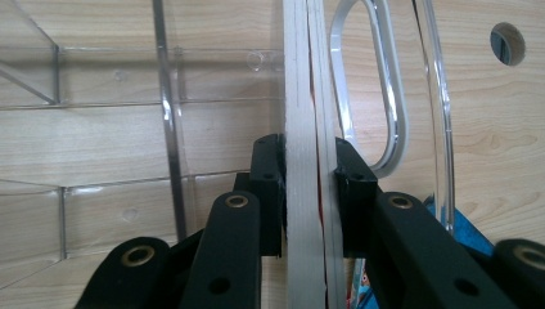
Of pixel (294,108) and pixel (355,112), the camera is farther from pixel (355,112).
The estimated depth of the thin pale book at (307,160) from the camera is 8.9 centimeters.
The range from the camera to pixel (414,152) is 25.8 centimeters.
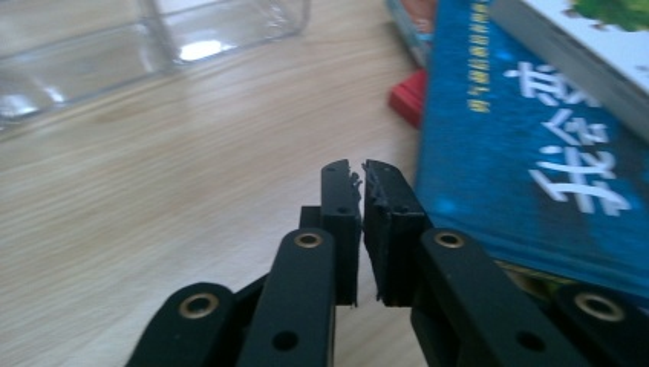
Of pixel (397,57) and the blue book at (528,153), the camera is farther from pixel (397,57).
The estimated depth of pixel (52,254) from the camera is 12.3 centimeters.
The range from the camera to pixel (600,260) is 11.1 centimeters.
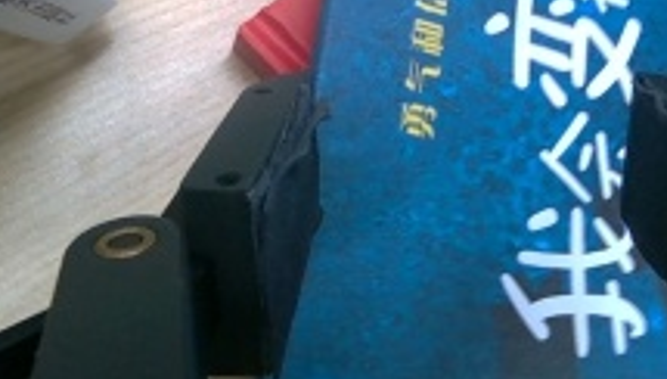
Of pixel (376,159) and pixel (259,153), the camera is farther from pixel (376,159).
The estimated depth of pixel (563,82) from the camera is 14.5 centimeters.
The range from the camera to pixel (240,132) is 8.5 centimeters.
